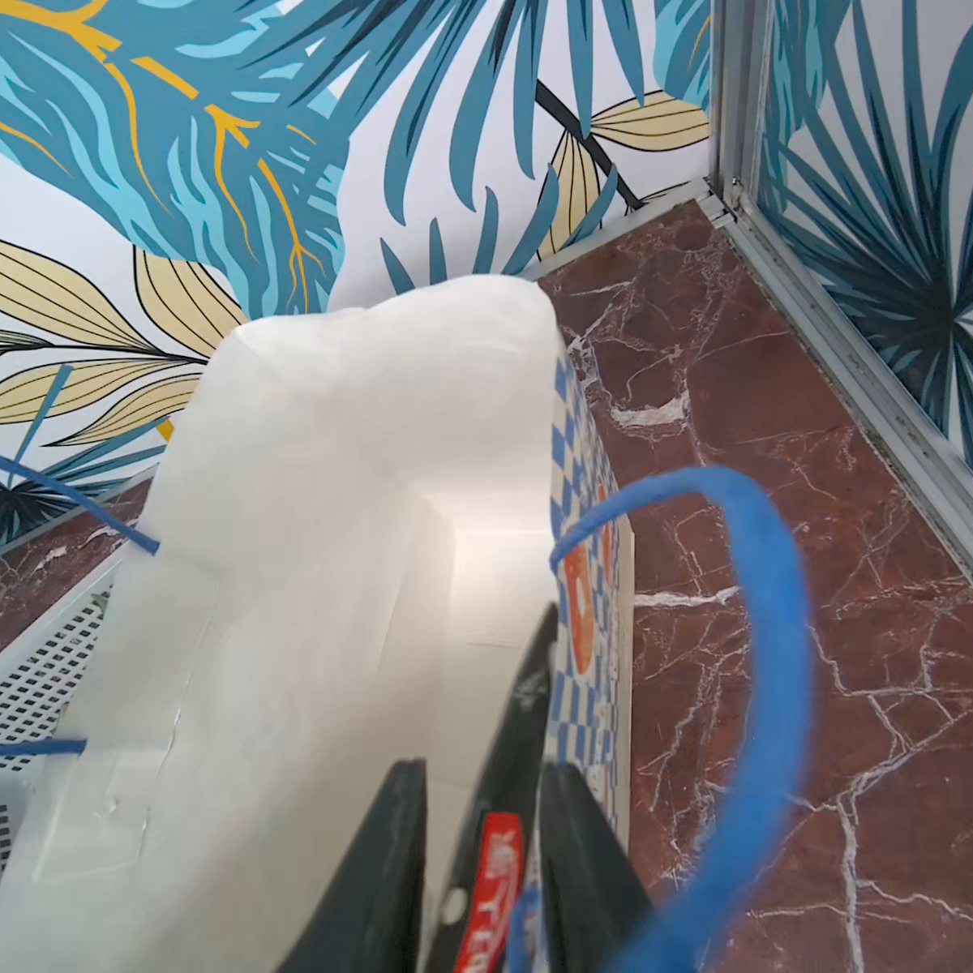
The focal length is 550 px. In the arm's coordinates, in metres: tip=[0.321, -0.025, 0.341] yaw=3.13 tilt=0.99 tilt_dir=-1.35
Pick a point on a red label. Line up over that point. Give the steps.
Red label: pixel (500, 869)
Where the gripper would land: (644, 792)
Error right in the picture ≈ -0.001 m
Error up in the picture ≈ -0.012 m
Picture right, in the arm's axes = (cos(yaw), sin(yaw)) = (cos(3.13), sin(3.13)) = (-1.000, 0.012)
Picture up, in the arm's axes = (-sin(yaw), cos(yaw)) = (-0.012, -1.000)
Move = error right × picture right + error up × picture up = -0.001 × (-1.000, 0.012) + (-0.012) × (-0.012, -1.000) = (0.001, 0.012) m
New position = tip + move = (0.321, -0.025) + (0.001, 0.012) = (0.322, -0.013) m
Length of the move = √(0.001² + 0.012²) = 0.012 m
Lined up before moving (within 0.02 m)? 0.012 < 0.02, so yes
